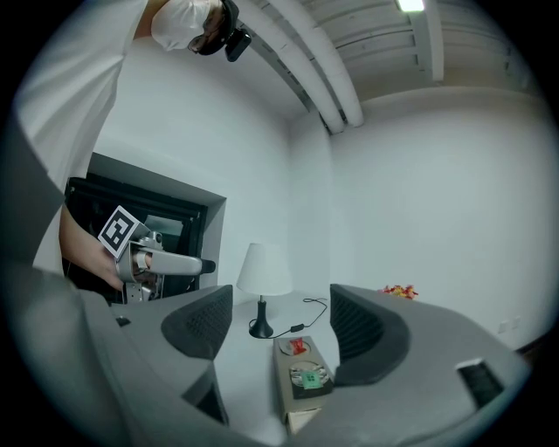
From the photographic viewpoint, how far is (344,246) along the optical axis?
3.359 feet

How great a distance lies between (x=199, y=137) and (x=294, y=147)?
98.2 centimetres

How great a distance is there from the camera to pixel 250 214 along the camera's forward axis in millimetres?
850

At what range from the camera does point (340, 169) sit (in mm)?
1170

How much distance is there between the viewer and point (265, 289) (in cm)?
39.1

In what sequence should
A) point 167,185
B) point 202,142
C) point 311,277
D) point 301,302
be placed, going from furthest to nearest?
point 311,277 > point 301,302 > point 202,142 > point 167,185

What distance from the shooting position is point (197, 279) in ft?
2.499

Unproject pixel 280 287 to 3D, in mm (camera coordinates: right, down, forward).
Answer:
(2, 221, 411)

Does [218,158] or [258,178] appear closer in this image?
[218,158]

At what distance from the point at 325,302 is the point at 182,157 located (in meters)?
1.199

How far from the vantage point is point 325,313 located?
60.3 centimetres

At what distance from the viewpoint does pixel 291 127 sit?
1.402 meters

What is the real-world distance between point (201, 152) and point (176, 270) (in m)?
0.741

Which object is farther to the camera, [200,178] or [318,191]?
[318,191]

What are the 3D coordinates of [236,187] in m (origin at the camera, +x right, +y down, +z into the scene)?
(-0.276, -0.216, 0.792)

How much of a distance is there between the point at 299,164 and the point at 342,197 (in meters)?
0.528

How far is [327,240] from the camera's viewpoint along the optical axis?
91.7 cm

